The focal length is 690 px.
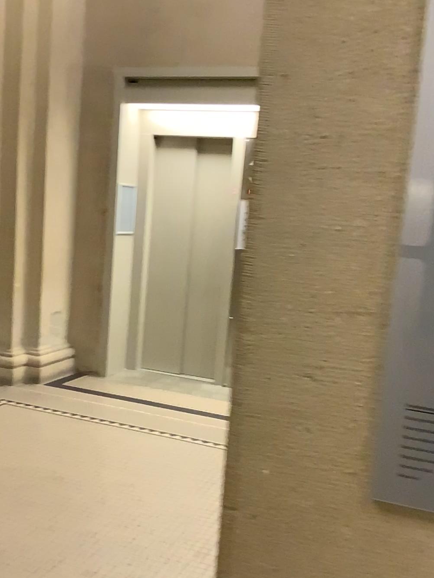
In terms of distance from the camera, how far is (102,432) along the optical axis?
4.62m

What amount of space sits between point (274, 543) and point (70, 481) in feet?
9.85

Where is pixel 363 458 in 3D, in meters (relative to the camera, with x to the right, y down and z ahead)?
(0.19, 0.22, 0.92)

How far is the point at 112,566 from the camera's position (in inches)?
114

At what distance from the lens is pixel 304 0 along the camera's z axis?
0.90 metres

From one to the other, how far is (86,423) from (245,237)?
13.4ft

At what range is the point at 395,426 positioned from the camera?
895 millimetres

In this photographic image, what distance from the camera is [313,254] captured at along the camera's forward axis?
36.3 inches

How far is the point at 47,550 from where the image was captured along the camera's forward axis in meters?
2.99

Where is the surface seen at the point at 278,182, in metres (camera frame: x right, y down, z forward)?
(0.08, -0.14, 0.93)

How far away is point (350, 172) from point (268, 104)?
0.14m

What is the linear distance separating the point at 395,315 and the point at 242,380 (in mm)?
227

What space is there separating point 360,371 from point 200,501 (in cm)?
292

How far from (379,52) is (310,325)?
35 centimetres

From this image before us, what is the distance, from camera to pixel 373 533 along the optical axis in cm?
92

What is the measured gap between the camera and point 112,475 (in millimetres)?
3903

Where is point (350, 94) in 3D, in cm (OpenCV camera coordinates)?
(17, -24, 89)

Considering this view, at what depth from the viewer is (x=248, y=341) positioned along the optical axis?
0.96 metres
